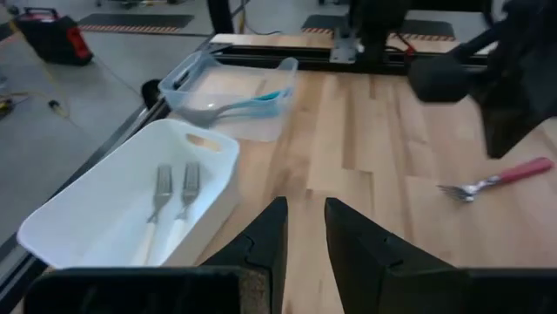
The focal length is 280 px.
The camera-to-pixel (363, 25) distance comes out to 527 mm.
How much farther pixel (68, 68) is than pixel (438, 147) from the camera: 2094 mm.
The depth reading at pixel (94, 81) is 2340 mm.
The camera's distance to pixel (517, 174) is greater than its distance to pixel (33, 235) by 108 mm.
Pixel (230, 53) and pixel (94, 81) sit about 2258 mm from each other.
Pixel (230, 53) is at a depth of 655 mm.
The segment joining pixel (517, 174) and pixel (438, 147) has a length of 99 mm.
